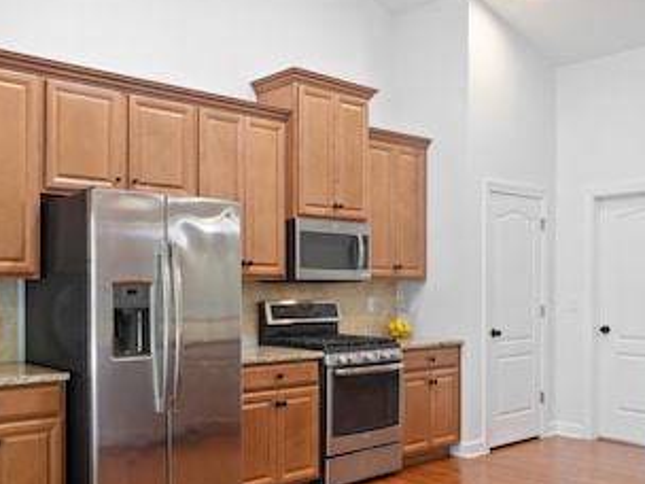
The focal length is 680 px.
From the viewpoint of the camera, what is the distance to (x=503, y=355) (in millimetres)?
5802

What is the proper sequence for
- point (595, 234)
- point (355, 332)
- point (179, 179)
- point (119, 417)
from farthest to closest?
point (595, 234)
point (355, 332)
point (179, 179)
point (119, 417)

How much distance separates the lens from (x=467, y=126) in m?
5.57

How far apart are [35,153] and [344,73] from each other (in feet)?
9.77

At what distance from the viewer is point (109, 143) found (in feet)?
11.7

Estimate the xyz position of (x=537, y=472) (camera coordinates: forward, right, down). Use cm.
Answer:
(500, 146, 162)

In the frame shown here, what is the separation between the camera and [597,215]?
6385 millimetres

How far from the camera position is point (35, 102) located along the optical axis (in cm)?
324

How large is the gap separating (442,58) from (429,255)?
1549 millimetres

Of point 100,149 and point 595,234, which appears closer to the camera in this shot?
point 100,149

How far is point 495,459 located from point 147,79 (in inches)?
147

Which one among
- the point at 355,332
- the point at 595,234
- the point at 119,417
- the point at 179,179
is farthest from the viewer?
the point at 595,234

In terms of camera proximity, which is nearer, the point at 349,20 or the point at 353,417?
the point at 353,417

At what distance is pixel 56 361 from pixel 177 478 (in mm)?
835

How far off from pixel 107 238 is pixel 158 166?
91cm

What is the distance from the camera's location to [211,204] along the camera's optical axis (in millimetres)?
3473

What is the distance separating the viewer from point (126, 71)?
408cm

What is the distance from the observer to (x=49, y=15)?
370 centimetres

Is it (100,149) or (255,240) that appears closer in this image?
(100,149)

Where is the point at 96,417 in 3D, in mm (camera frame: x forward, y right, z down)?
(2905, -1022, 794)

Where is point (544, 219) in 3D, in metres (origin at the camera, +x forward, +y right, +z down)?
(6.35, 1.83, -0.16)

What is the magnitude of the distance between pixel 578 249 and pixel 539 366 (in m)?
1.06

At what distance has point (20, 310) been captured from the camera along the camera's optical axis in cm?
337
